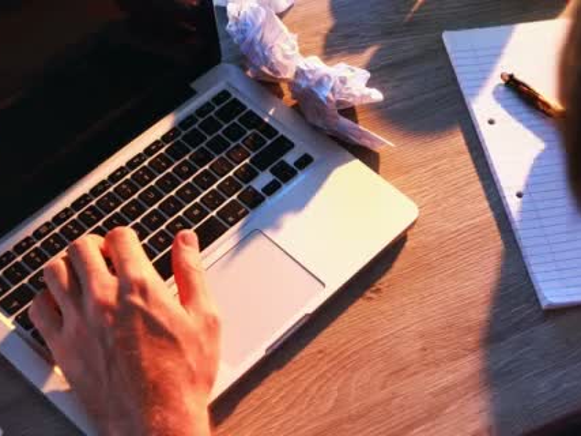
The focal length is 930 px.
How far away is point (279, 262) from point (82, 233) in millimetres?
178

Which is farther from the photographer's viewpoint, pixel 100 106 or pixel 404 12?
pixel 404 12

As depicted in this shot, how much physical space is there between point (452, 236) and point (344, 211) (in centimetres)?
10

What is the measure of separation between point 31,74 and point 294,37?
27 centimetres

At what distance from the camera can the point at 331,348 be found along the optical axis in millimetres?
789

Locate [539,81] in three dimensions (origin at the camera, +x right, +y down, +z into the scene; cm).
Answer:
(26, -14, 95)

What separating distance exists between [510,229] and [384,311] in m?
0.15

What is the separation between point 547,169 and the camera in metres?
0.89

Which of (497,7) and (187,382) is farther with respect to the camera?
(497,7)

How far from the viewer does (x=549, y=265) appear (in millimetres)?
831

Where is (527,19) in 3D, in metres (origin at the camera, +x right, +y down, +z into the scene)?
(0.26, -0.21, 1.00)

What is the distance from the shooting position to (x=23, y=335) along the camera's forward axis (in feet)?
2.54

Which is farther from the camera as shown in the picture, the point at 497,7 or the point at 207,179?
the point at 497,7

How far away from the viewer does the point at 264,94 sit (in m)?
0.92

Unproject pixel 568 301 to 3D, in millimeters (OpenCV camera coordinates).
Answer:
(241, 73, 804)

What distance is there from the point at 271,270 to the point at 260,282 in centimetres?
1

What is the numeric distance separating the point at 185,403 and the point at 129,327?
0.08 meters

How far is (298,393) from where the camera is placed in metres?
0.77

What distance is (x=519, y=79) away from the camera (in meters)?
0.94

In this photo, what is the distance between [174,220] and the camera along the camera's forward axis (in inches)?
32.7

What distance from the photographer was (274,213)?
0.85 m
